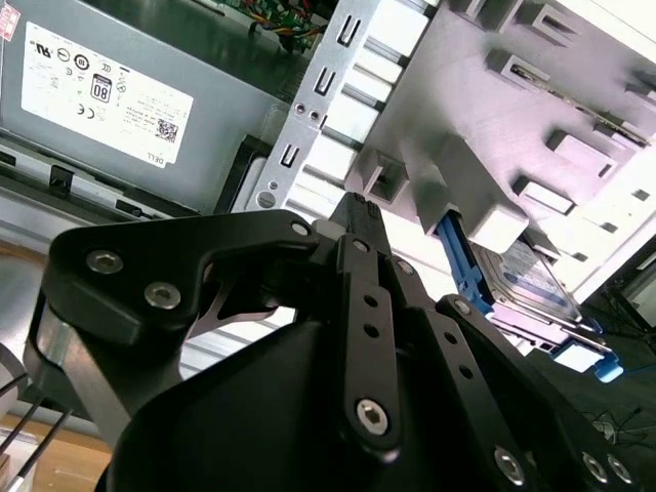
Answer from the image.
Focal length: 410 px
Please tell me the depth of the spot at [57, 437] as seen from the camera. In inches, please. 32.8 in
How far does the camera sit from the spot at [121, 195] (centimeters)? 21.2 cm
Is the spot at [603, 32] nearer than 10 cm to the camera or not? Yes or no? No
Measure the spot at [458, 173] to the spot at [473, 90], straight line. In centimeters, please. 7.8 cm
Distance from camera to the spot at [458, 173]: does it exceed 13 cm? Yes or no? Yes
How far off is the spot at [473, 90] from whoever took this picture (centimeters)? 33.2 cm
